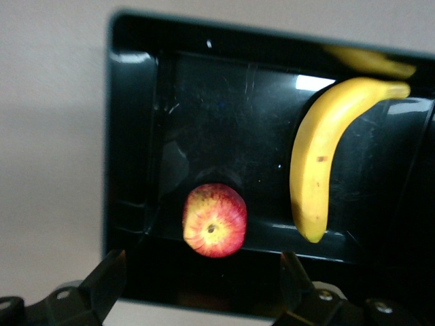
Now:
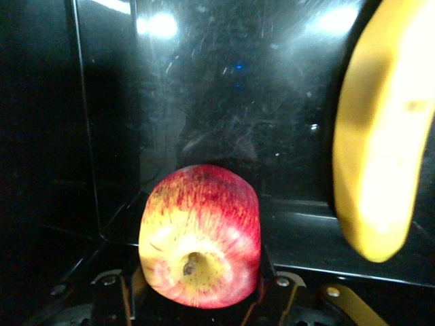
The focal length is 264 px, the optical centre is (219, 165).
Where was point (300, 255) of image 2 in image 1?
[272, 243]
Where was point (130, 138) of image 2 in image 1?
[173, 168]
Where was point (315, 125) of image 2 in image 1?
[280, 165]
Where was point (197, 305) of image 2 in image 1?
[219, 257]
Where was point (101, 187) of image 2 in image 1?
[150, 198]
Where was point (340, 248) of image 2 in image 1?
[296, 238]
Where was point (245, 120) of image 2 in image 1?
[242, 161]
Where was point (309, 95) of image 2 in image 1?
[276, 149]
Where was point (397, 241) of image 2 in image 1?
[321, 228]
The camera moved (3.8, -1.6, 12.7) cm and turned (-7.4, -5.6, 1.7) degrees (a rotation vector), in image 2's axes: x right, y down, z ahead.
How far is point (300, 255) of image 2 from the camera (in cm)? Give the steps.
In image 1: (272, 243)
Lens distortion: small
Corrected for the turn = (272, 243) rotated by (7.4, 5.6, -1.7) degrees = (299, 207)
Shift in y = 207 - 255 = -48 px
Pixels from centre = 207 - 165 = 42 px
Depth = (focal length * move down - pixels from centre * move ahead) / shift = (264 * (-1.6) - 42 * 12.7) / (-48) = (-422.4 - 533.4) / (-48) = -955.8 / (-48) = 19.9 cm
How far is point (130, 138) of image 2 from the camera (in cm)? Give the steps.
In image 1: (173, 168)
Lens distortion: small
Corrected for the turn = (173, 168) rotated by (7.4, 5.6, -1.7) degrees = (199, 135)
Shift in x = 199 - 130 = 69 px
Pixels from centre = 199 - 219 = -20 px
Depth = (focal length * move right - pixels from centre * move ahead) / shift = (264 * 3.8 - (-20) * 12.7) / 69 = (1003.2 - (-254)) / 69 = 1257.2 / 69 = 18.2 cm
